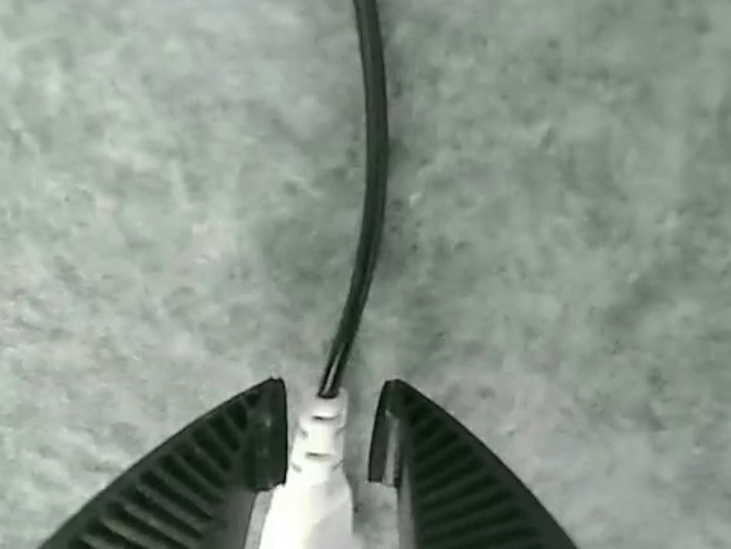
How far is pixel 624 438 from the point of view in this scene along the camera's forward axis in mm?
141

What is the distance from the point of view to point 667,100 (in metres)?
0.117

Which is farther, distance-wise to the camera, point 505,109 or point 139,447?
point 139,447

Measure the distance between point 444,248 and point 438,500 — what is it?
0.047m

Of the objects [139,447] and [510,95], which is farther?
[139,447]

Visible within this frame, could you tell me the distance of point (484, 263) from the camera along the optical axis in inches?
5.05

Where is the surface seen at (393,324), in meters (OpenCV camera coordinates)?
(0.005, 0.010, 0.133)

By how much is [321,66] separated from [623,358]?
0.253ft

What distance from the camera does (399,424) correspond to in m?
0.114

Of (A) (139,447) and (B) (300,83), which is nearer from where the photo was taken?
(B) (300,83)

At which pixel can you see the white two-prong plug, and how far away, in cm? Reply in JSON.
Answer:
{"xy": [303, 523], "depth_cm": 12.9}

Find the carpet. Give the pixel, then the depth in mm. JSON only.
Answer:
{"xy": [632, 156], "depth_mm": 121}

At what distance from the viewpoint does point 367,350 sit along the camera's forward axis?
13.5 cm

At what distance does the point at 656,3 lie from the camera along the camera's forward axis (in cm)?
11.2

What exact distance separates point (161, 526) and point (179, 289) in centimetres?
5.2

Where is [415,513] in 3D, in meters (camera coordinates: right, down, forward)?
(0.007, 0.033, 0.095)

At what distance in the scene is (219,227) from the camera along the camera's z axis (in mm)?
127

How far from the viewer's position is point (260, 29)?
4.50 inches
